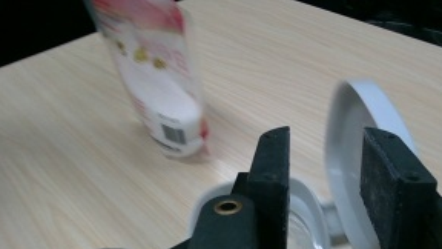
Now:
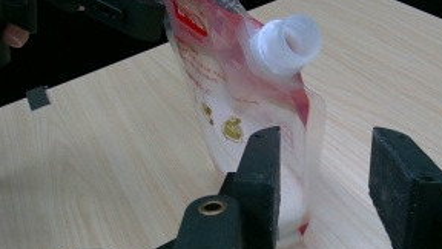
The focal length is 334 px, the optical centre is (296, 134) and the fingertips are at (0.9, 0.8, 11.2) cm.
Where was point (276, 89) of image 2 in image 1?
[161, 11]
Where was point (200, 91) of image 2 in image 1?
[113, 32]
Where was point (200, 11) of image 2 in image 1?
out of view
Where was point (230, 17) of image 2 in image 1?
out of view
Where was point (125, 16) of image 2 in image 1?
out of view
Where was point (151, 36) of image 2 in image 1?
out of view
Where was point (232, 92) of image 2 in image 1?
[137, 29]
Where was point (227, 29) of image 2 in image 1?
out of view
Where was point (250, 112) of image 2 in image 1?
[151, 38]
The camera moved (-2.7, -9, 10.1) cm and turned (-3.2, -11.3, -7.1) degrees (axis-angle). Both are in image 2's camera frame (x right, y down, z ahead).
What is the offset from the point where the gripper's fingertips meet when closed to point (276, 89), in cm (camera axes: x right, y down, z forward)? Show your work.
Match in image 1: (161, 11)
Lens distortion: small
Corrected for the turn = (161, 11) rotated by (3.2, 11.3, 7.1) degrees = (247, -15)
Disparity in y = -15 − 89 = -104 px
Pixels from centre = -15 − 134 = -149 px
Depth = (focal length × move down − pixels from centre × move ahead) / disparity = (334 × (-9) − (-149) × 10.1) / (-104) = (-3006 − (-1504.9)) / (-104) = -1501.1 / (-104) = 14.4 cm
Right of the camera = (x − centre x) × depth / focal length = (276 − 296) × 14.4 / 334 = -0.9 cm
Down from the camera = (y − centre y) × depth / focal length = (89 − 134) × 14.4 / 334 = -1.9 cm
From the fingertips = (right, down, depth) − fingertips = (-0.9, -1.9, 14.4) − (0.9, 0.8, 11.2) = (-1.8, -2.7, 3.2) cm
Would closing now pinch that exact spot? no
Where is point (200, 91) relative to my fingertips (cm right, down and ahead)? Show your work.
Match in image 1: (113, 32)
Lens distortion: small
Corrected for the turn = (113, 32) rotated by (3.2, 11.3, 7.1) degrees = (202, 3)
Disparity in y = 3 − 91 = -88 px
Pixels from centre = 3 − 134 = -131 px
Depth = (focal length × move down − pixels from centre × move ahead) / disparity = (334 × (-9) − (-131) × 10.1) / (-88) = (-3006 − (-1323.1)) / (-88) = -1682.9 / (-88) = 19.1 cm
Right of the camera = (x − centre x) × depth / focal length = (200 − 296) × 19.1 / 334 = -5.5 cm
Down from the camera = (y − centre y) × depth / focal length = (91 − 134) × 19.1 / 334 = -2.5 cm
From the fingertips = (right, down, depth) − fingertips = (-5.5, -2.5, 19.1) − (0.9, 0.8, 11.2) = (-6.4, -3.3, 7.9) cm
Would closing now pinch that exact spot? no
